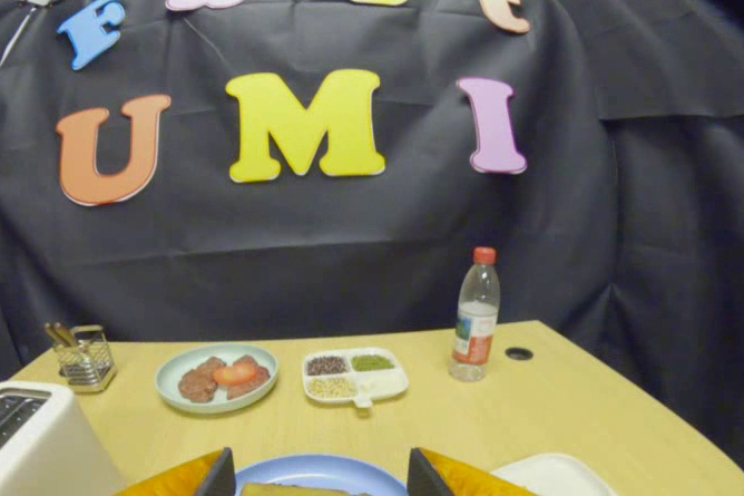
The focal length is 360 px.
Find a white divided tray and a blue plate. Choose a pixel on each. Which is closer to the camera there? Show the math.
White divided tray: pixel (374, 385), depth ≈ 51.2 cm
Blue plate: pixel (330, 472), depth ≈ 32.8 cm
Depths: 32.8 < 51.2
Closer to the camera: blue plate
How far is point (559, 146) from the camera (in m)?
0.73
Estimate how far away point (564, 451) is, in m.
0.33
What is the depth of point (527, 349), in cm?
59.9
